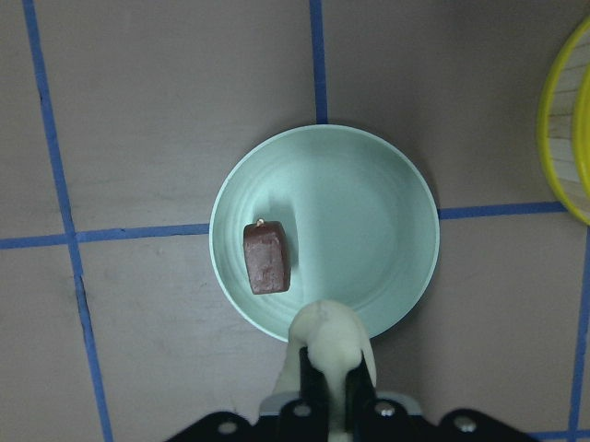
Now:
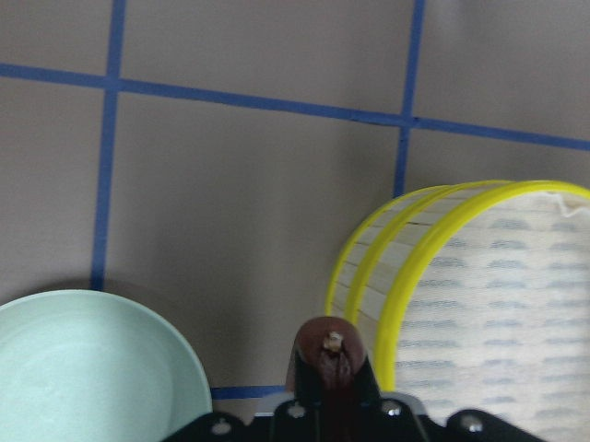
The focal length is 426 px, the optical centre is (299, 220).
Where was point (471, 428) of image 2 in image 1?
on the gripper
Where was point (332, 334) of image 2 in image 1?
moved
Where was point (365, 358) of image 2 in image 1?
on the gripper
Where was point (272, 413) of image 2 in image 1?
on the gripper
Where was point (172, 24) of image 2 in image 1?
out of view
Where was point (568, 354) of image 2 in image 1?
out of view
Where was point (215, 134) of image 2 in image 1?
out of view
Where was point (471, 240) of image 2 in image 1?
out of view
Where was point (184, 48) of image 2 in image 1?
out of view
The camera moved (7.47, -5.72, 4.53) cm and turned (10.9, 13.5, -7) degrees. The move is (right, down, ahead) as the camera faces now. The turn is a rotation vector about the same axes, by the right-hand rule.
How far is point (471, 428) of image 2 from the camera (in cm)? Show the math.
In image 1: it moves with the camera, so can't triangulate
Depth: about 10.4 cm
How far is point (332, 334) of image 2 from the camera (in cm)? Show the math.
In image 1: it moved, so can't triangulate
Depth: about 14.9 cm
